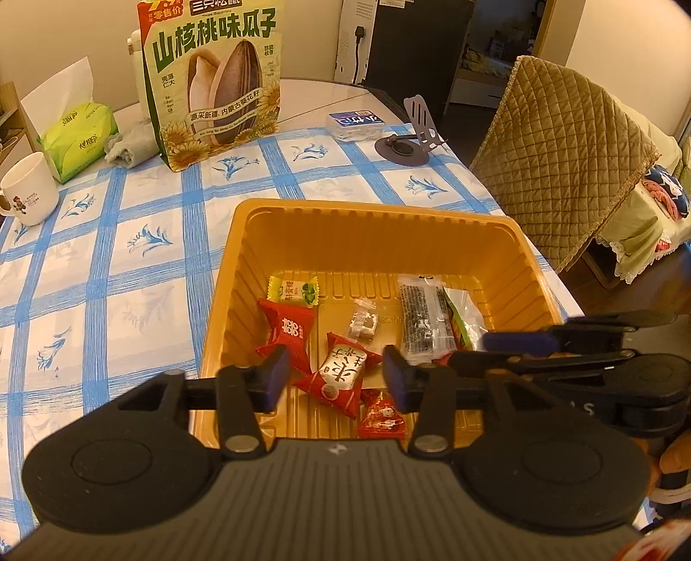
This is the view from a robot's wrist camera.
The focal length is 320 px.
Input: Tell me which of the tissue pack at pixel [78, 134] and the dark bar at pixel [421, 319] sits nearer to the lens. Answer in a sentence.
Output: The closer one is the dark bar.
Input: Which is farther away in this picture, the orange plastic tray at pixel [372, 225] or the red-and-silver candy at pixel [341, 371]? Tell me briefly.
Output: The orange plastic tray, I'd say.
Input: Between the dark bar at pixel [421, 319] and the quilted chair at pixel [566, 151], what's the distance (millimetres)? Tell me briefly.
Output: Just about 664 mm.
